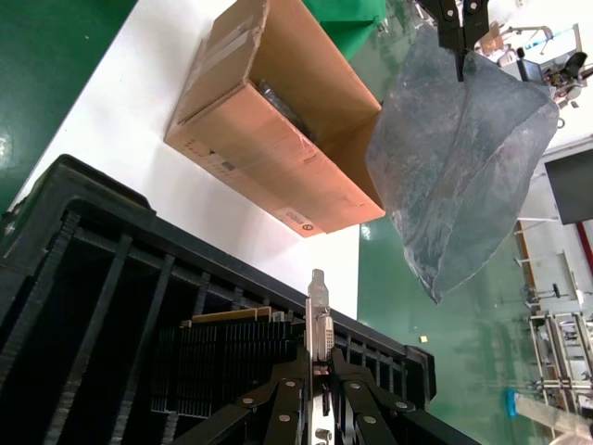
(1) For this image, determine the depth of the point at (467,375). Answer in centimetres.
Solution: Around 324.8 cm
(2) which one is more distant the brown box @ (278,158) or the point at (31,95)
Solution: The point at (31,95)
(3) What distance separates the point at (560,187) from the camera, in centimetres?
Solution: Around 624.1 cm
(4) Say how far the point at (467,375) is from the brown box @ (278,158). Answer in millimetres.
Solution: Around 3481 mm
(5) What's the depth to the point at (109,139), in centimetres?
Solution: Around 43.3 cm
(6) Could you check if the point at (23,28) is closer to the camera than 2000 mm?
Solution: Yep
